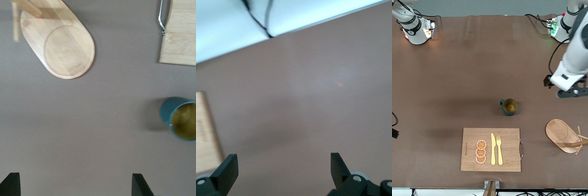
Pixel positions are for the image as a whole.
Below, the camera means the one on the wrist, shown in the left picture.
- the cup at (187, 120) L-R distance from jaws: 254 mm right.
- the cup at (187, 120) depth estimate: 463 mm.
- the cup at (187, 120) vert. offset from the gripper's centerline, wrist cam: 16 mm up.
